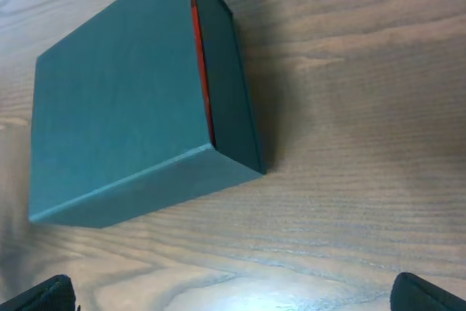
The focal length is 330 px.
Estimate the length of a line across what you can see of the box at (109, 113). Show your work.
Real span ≈ 21.0 cm
Edges: (32, 130), (246, 85)
Apparent span = √((246 − 32)² + (130 − 85)²) = 219 px
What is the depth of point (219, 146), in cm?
20.9
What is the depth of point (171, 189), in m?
0.267
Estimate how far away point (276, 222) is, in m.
0.266
